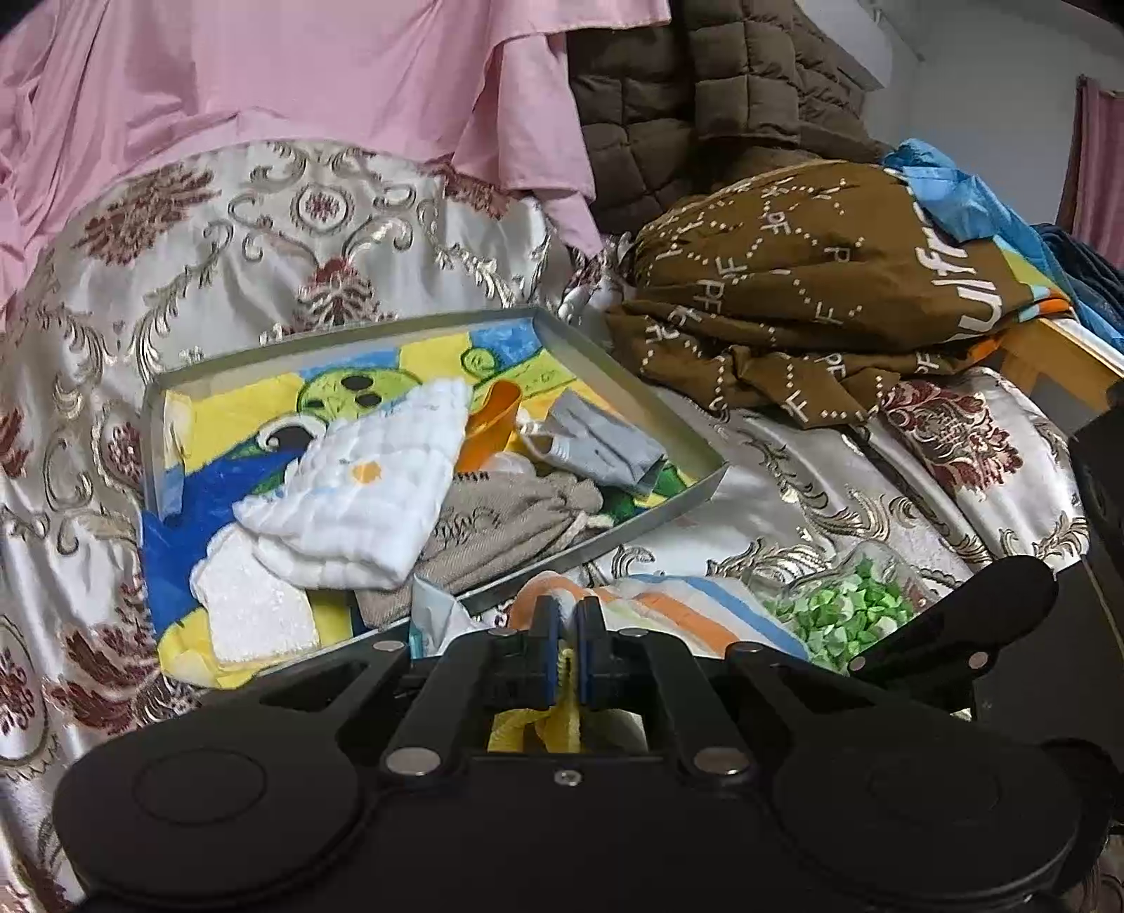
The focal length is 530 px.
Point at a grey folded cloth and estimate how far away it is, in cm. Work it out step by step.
Position in the image: (605, 443)
Edge pixels: (545, 418), (655, 483)
Size in pixels = sqrt((655 - 545)**2 + (483 - 418)**2) = 128 px
True size ~ 8.2 cm
Distance = focal length * true size / size in pixels = 530 * 8.2 / 128 = 34.0 cm
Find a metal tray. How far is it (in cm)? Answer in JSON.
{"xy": [633, 524], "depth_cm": 29.8}
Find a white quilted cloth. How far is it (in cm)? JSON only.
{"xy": [373, 506], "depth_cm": 21.9}
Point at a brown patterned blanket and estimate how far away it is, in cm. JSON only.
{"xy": [808, 281], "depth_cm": 39.4}
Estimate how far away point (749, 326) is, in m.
0.44
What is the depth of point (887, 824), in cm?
4.1
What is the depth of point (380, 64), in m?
0.60
